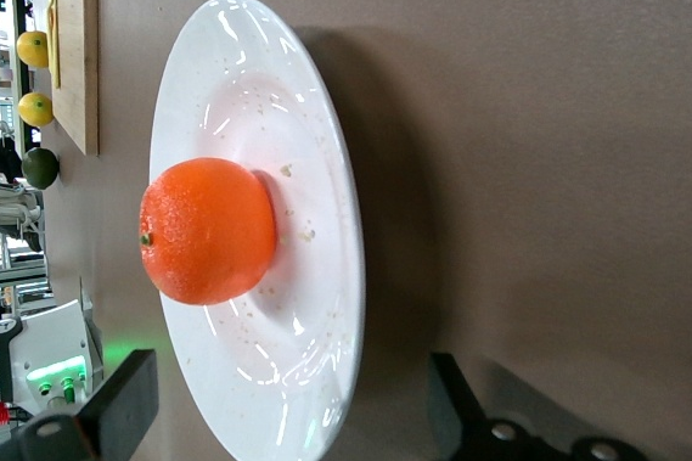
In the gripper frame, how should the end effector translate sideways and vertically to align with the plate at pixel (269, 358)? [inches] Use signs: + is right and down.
[-0.8, 1.5]
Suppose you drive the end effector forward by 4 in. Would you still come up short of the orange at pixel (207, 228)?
No.
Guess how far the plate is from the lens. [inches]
9.8
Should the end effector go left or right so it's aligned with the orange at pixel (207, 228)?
left
